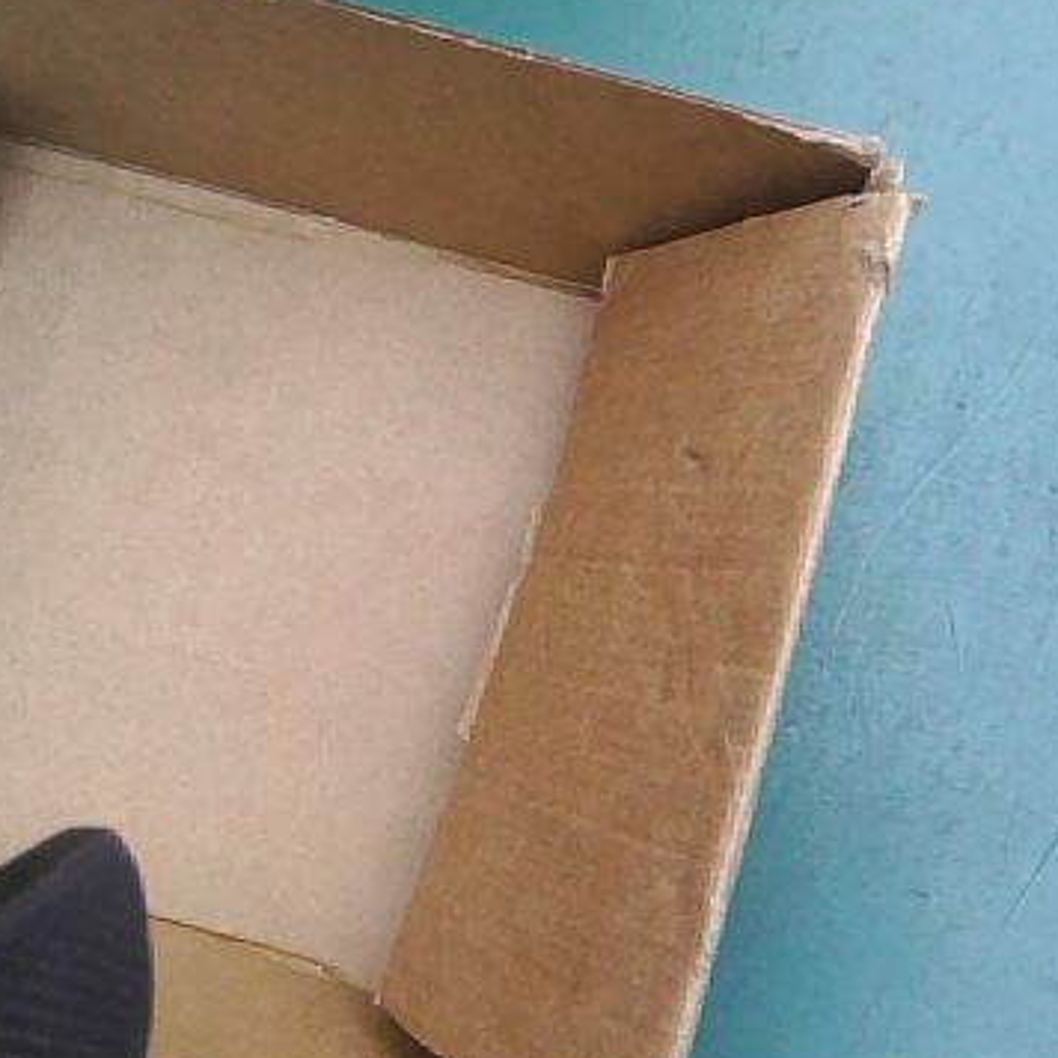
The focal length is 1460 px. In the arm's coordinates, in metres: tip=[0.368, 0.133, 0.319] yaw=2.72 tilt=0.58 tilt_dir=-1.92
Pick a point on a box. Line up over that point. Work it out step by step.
Box: at (328, 521)
Where the gripper would land: (725, 909)
Gap right in the picture: about -0.098 m
Gap up in the picture: about 0.085 m
Picture right, in the arm's axes = (cos(yaw), sin(yaw)) = (cos(2.72), sin(2.72)) = (-0.912, 0.409)
Picture up, in the arm's axes = (-sin(yaw), cos(yaw)) = (-0.409, -0.912)
Move = gap right * picture right + gap up * picture up = -0.098 * (-0.912, 0.409) + 0.085 * (-0.409, -0.912) = (0.055, -0.118) m
Target = tip + move = (0.368, 0.133) + (0.055, -0.118) = (0.423, 0.015) m
Distance to move = sqrt(0.055^2 + (-0.118)^2) = 0.130 m
Lined up already (within 0.02 m)? 0.130 >= 0.02, so no
